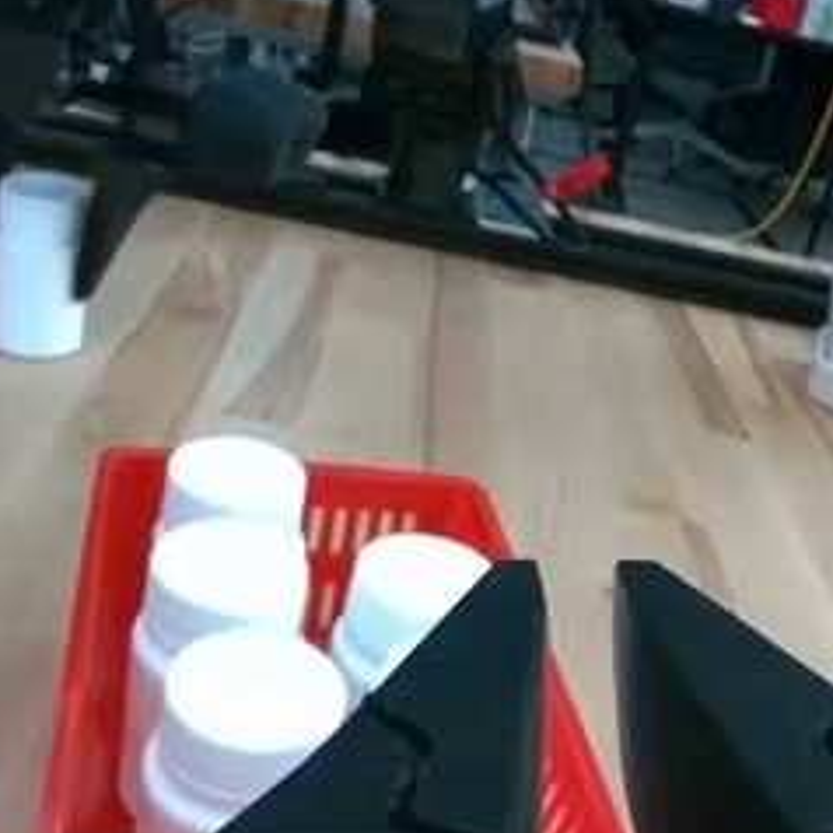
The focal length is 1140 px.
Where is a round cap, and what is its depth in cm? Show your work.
Position in the image: (232, 474)
Edges: (170, 480), (306, 484)
Span in pixels = √((306 − 170)² + (484 − 480)²) = 136 px
Actual span ≈ 3.5 cm
Depth = focal length × actual span / span in pixels = 1140 × 3.5 / 136 = 29.3 cm
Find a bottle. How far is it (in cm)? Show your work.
Position in the image: (257, 684)
Edges: (136, 813), (304, 645)
Span in pixels = √((304 − 136)² + (813 − 645)²) = 238 px
Actual span ≈ 4.7 cm
Depth = focal length × actual span / span in pixels = 1140 × 4.7 / 238 = 22.5 cm
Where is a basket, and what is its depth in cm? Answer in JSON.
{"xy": [365, 502], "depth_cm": 35.0}
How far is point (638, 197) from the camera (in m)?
3.37
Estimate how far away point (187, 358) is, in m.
0.53
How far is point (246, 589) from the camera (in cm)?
25.7
